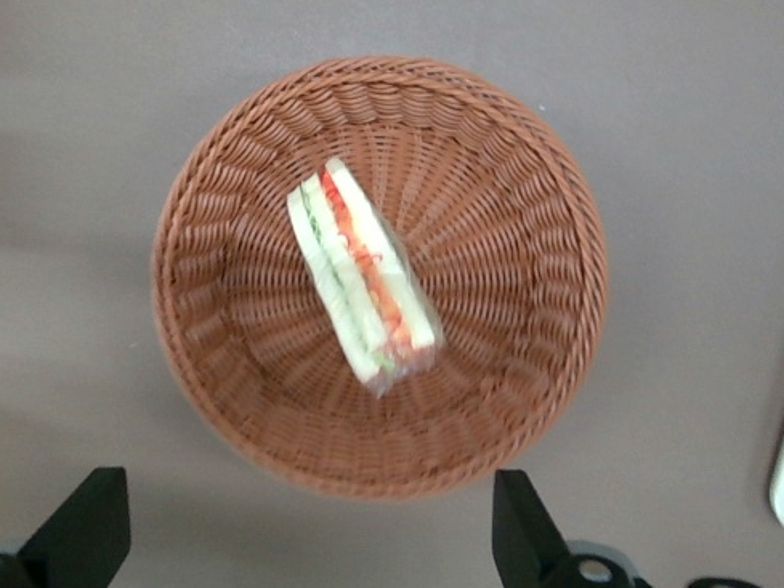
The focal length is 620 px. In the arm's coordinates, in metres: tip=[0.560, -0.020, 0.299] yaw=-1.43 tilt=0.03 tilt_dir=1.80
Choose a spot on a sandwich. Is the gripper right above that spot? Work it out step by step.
Sandwich: at (361, 277)
Where the gripper would land: (346, 318)
Gap right in the picture: about 0.008 m
Gap up in the picture: about 0.020 m
Picture right, in the arm's axes = (cos(yaw), sin(yaw)) = (cos(-1.43), sin(-1.43)) = (0.140, -0.990)
Picture up, in the arm's axes = (-sin(yaw), cos(yaw)) = (0.990, 0.140)
Move = gap right * picture right + gap up * picture up = 0.008 * (0.140, -0.990) + 0.020 * (0.990, 0.140) = (0.021, -0.005) m
New position = tip + move = (0.560, -0.020) + (0.021, -0.005) = (0.581, -0.025) m
Length of the move = sqrt(0.021^2 + (-0.005)^2) = 0.022 m
Lined up (within 0.02 m)? 0.022 >= 0.02, so no
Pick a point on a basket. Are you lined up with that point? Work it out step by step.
Basket: at (230, 415)
Where the gripper would land: (346, 318)
Gap right in the picture: about -0.085 m
Gap up in the picture: about -0.085 m
Picture right, in the arm's axes = (cos(yaw), sin(yaw)) = (cos(-1.43), sin(-1.43)) = (0.140, -0.990)
Picture up, in the arm's axes = (-sin(yaw), cos(yaw)) = (0.990, 0.140)
Move = gap right * picture right + gap up * picture up = -0.085 * (0.140, -0.990) + (-0.085) * (0.990, 0.140) = (-0.096, 0.072) m
New position = tip + move = (0.560, -0.020) + (-0.096, 0.072) = (0.464, 0.052) m
Length of the move = sqrt((-0.096)^2 + 0.072^2) = 0.120 m
Lined up (within 0.02 m)? 0.120 >= 0.02, so no
